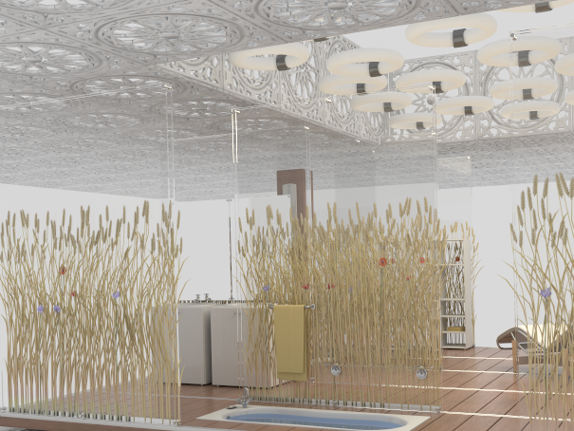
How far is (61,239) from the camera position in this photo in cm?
676

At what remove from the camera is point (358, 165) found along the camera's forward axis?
7.05 metres

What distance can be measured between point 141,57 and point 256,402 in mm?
3104

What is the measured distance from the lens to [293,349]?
7.14 m

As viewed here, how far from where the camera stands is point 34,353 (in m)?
6.84

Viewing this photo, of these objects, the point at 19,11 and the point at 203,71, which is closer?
the point at 19,11

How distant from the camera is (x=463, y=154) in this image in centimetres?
1304

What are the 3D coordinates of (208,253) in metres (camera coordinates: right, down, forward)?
(-0.85, 0.41, 9.03)

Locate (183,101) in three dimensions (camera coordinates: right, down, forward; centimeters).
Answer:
(-99, -109, 809)

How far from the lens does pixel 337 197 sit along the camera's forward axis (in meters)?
7.12

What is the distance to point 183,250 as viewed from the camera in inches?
360

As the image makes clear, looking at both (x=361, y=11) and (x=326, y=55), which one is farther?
(x=326, y=55)

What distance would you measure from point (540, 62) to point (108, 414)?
4045 millimetres

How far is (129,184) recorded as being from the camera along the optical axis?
21.3 feet

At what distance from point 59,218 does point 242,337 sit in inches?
75.7

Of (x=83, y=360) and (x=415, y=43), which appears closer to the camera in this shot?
(x=83, y=360)

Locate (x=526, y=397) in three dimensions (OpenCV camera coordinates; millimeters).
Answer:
(1467, 1119, 5210)

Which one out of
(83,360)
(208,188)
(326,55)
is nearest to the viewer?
(83,360)

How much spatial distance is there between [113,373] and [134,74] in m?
2.43

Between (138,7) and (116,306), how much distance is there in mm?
2438

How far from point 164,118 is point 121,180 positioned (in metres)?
0.60

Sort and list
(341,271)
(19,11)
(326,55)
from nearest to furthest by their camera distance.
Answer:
(19,11) → (341,271) → (326,55)

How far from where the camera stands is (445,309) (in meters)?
11.7
